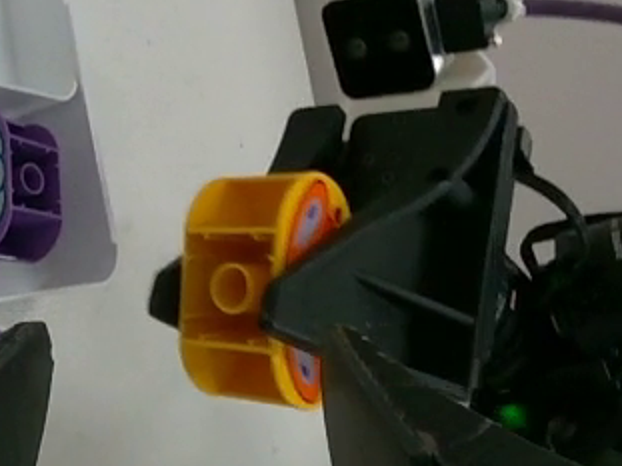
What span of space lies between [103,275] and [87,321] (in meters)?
0.051

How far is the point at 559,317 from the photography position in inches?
12.27

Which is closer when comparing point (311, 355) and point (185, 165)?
point (311, 355)

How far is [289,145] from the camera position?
0.932 ft

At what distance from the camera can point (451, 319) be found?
9.38 inches

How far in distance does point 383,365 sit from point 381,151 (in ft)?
0.546

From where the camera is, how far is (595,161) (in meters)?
0.719

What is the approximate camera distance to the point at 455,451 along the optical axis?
88mm

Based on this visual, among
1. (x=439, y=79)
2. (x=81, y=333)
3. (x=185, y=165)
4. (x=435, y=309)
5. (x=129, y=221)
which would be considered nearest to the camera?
(x=435, y=309)

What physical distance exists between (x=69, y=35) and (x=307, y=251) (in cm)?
21.6

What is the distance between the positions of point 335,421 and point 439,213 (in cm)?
11.8

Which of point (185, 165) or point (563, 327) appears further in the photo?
point (185, 165)

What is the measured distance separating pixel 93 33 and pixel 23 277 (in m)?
0.166

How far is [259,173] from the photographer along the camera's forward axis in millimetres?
617

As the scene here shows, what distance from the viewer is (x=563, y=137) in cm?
72.7

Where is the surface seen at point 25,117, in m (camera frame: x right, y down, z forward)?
(-0.132, -0.054, 0.350)

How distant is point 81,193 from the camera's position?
1.165 feet

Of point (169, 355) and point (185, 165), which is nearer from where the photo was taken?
point (169, 355)

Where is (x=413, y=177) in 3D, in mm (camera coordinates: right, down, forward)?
(30, -17, 239)

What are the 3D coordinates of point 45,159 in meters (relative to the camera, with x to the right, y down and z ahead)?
(-0.114, -0.032, 0.327)

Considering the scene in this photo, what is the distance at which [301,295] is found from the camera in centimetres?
19.3

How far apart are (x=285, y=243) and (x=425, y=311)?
0.058 metres

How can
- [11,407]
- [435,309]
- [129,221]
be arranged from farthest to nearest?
[129,221] → [435,309] → [11,407]
